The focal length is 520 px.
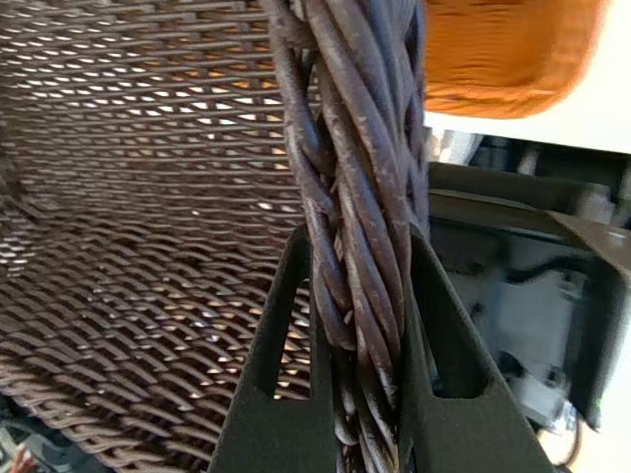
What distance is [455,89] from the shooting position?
0.861 ft

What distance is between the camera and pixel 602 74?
0.308m

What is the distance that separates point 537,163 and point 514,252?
20.66 inches

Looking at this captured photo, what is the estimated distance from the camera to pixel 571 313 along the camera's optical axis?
36.0 centimetres

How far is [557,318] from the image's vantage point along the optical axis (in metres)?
0.367

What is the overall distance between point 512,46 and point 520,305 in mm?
188

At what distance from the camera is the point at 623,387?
1.122 ft

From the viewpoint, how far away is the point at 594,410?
35.6 centimetres

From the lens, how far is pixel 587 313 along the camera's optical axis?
0.354 m

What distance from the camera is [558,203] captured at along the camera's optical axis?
42.3 cm

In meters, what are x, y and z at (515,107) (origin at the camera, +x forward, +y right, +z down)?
(0.243, 0.092, -0.059)

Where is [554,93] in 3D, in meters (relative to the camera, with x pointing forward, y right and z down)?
(0.234, 0.105, -0.063)

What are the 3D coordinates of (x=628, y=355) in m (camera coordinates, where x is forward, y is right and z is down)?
(0.333, 0.199, 0.076)

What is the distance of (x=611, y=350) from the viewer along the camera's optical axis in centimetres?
33.9
